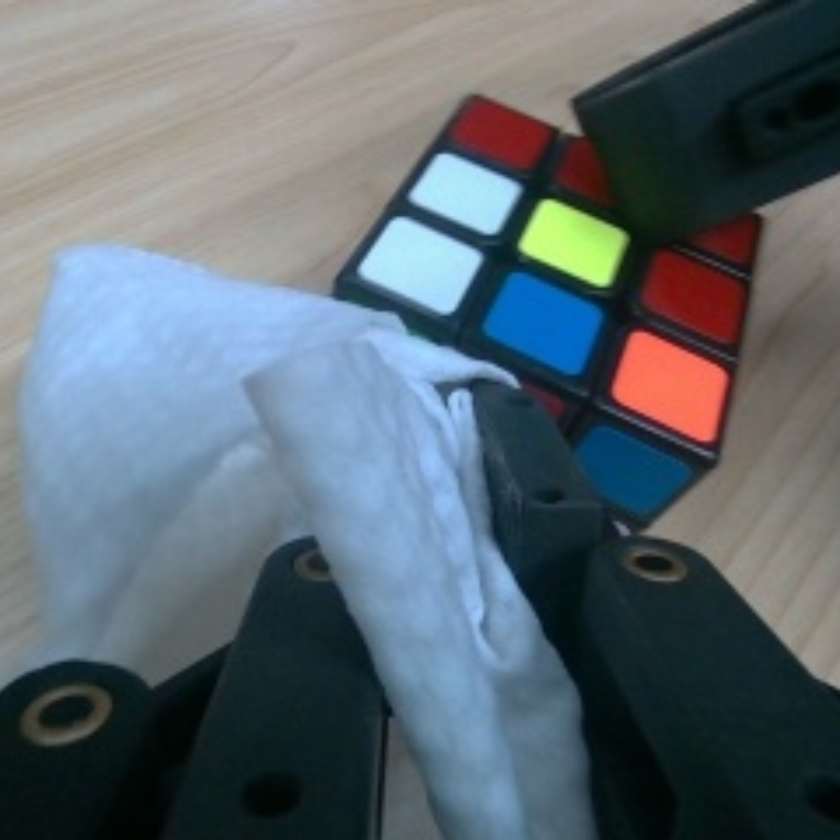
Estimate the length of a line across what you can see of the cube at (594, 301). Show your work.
Real span ≈ 5.8 cm
Edges: (413, 169), (727, 398)
Span in pixels = √((727 − 413)² + (398 − 169)²) = 389 px
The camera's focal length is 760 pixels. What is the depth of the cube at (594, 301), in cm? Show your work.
Distance = focal length × real span / span in pixels = 760 × 5.8 / 389 = 11.3 cm
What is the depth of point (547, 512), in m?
0.075
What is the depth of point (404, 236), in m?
0.110
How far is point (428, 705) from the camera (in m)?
0.064
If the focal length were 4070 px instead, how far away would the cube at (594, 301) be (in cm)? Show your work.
Distance = focal length × real span / span in pixels = 4070 × 5.8 / 389 = 60.7 cm
